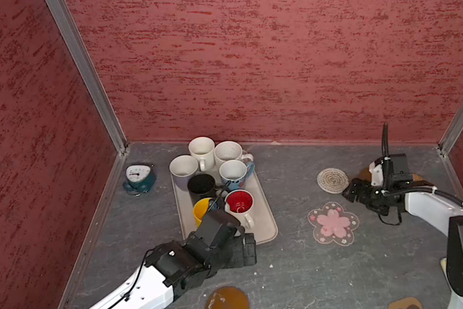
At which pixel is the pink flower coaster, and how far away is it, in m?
(331, 223), 1.031 m
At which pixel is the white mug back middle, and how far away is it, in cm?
(202, 148), 112.4 cm
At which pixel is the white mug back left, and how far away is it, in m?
(182, 166), 1.078 m
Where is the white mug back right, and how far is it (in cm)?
(225, 151), 113.2 cm
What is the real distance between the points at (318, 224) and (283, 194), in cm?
15.2
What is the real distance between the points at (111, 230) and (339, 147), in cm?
80.4
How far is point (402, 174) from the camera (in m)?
0.81
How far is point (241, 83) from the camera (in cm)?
106.9
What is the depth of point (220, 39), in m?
0.95
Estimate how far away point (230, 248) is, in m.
0.70
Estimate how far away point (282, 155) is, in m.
1.21
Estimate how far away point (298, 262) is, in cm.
95.3
